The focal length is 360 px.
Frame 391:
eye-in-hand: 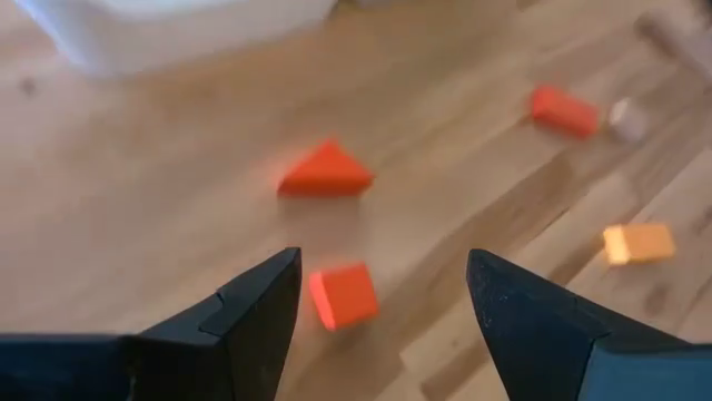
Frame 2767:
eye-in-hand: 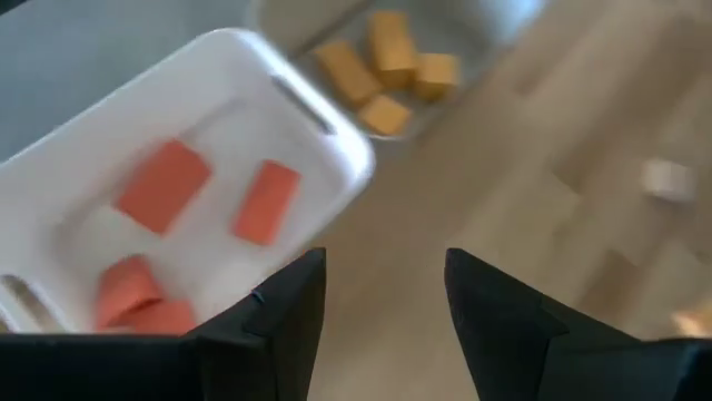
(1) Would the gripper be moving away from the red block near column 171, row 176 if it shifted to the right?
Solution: yep
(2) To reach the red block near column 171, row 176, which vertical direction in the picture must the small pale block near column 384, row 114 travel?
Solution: down
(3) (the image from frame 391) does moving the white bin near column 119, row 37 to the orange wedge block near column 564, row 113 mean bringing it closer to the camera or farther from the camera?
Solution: farther
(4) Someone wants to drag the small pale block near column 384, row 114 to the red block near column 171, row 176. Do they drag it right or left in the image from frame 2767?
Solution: left
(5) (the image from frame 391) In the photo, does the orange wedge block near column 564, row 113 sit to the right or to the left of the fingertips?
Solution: right
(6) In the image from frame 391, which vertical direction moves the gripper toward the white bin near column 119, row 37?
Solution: up
